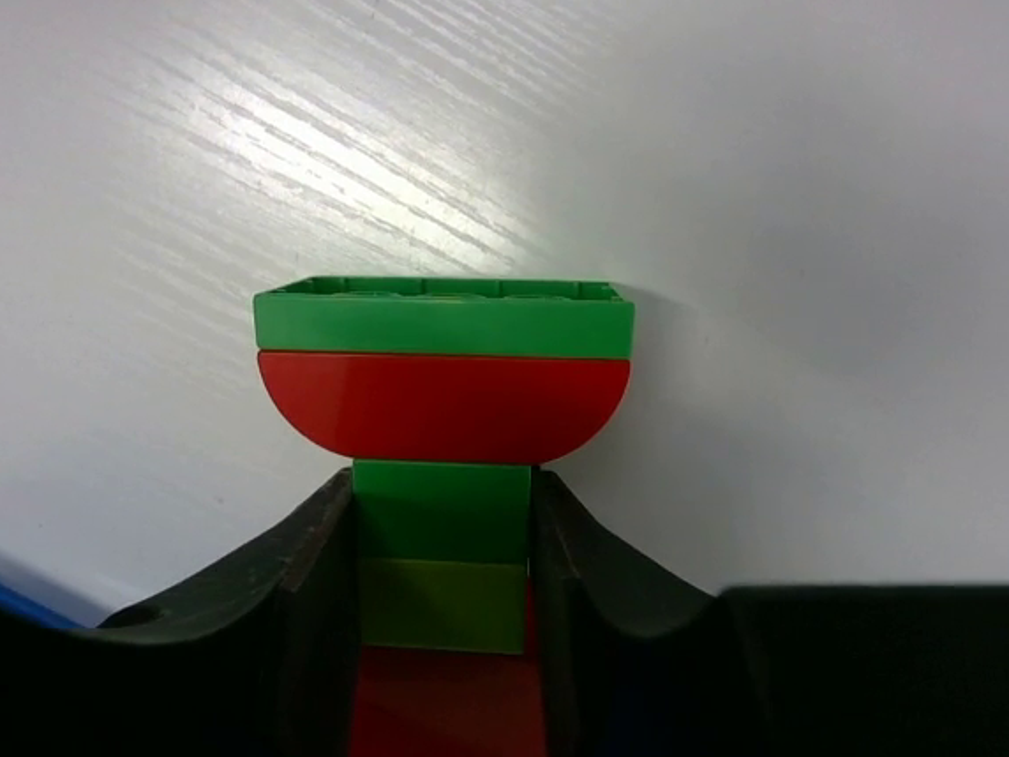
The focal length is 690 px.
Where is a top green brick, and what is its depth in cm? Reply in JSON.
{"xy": [531, 318], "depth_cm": 11.1}
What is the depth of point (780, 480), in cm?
14.7
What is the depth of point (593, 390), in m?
0.115
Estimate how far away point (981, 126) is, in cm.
12.5
